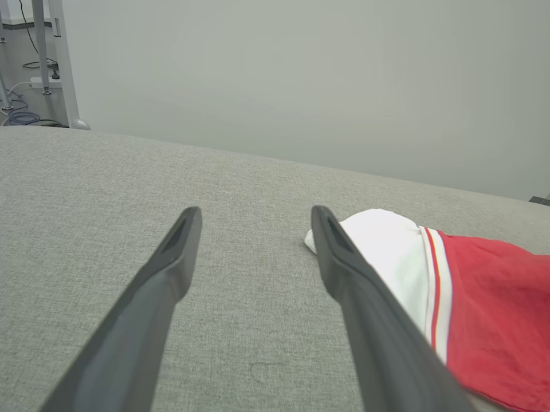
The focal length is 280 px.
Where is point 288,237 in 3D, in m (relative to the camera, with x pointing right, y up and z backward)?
(0.012, -0.030, -0.273)

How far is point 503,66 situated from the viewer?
0.553 m

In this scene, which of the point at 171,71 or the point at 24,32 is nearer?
the point at 171,71

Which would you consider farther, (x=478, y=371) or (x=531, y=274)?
(x=531, y=274)

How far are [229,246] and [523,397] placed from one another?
0.237 m

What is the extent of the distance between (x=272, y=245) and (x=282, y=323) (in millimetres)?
74

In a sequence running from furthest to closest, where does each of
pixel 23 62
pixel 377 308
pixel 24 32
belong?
pixel 24 32, pixel 23 62, pixel 377 308

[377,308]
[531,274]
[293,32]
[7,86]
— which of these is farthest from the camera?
[7,86]

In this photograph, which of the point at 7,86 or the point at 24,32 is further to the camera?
the point at 24,32

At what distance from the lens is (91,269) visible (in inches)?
7.67

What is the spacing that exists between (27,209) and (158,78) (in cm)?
42.8

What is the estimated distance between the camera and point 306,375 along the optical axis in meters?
0.181

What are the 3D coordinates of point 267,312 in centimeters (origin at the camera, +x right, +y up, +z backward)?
(-0.6, -7.7, -20.6)

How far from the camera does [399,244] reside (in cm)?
29.2

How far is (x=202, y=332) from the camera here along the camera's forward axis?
183 mm

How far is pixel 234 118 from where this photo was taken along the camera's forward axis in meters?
0.609

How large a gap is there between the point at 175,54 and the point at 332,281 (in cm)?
58.6

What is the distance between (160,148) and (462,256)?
37.0 cm

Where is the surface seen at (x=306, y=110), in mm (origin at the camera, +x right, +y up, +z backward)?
(66, 206, -601)

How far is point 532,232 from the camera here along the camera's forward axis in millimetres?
416

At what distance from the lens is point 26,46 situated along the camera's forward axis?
175.3 cm

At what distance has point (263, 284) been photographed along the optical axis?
0.223m

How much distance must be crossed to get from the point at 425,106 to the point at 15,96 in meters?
1.652
